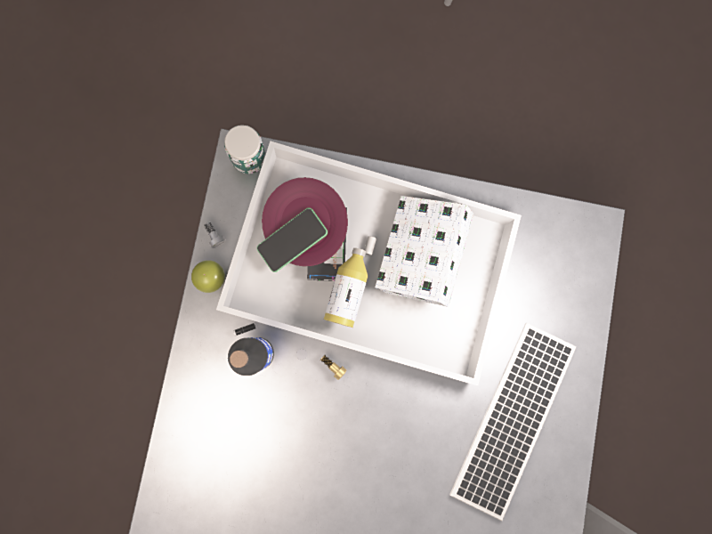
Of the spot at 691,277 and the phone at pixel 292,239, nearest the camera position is the phone at pixel 292,239.
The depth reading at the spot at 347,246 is 1.36 meters.
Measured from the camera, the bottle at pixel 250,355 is 1.08 meters away.
